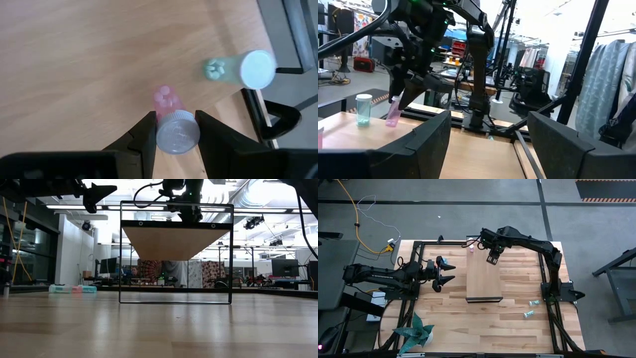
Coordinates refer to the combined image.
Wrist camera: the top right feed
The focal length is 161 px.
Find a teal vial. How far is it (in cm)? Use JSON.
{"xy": [362, 109], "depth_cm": 32.2}
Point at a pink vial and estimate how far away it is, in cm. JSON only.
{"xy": [393, 115], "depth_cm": 35.0}
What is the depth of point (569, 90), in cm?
66.0
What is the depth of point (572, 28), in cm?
416.9
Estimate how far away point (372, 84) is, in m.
3.602
